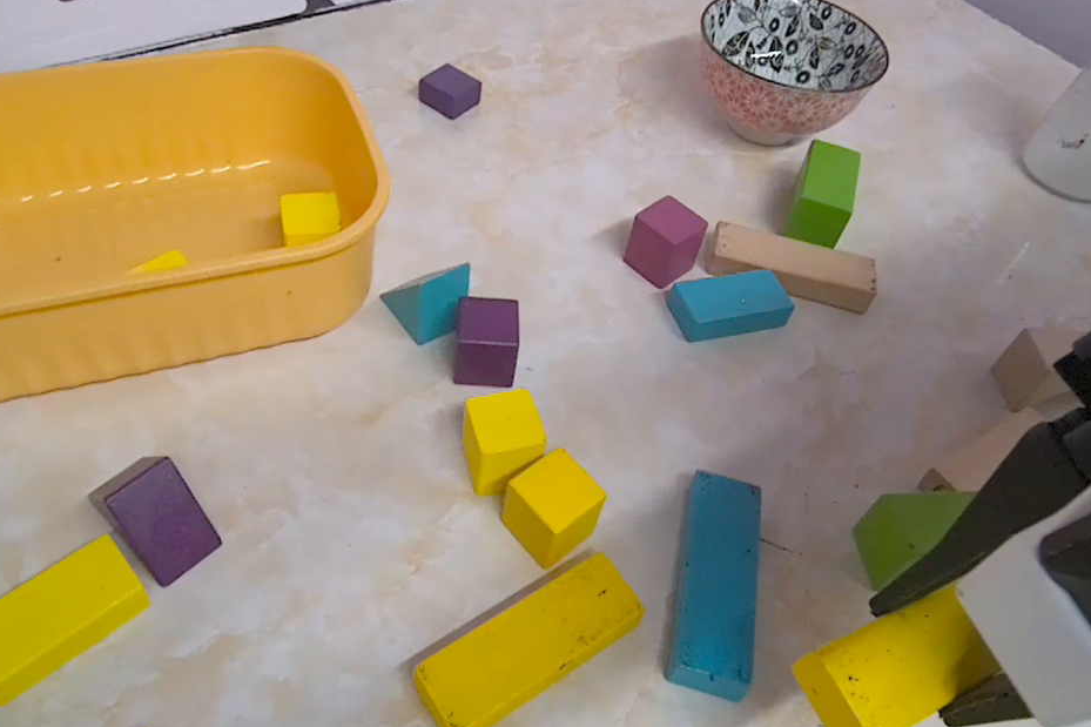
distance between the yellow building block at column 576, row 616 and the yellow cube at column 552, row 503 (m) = 0.043
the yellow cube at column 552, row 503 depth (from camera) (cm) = 31.9
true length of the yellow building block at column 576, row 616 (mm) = 91
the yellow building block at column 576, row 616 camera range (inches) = 12.1
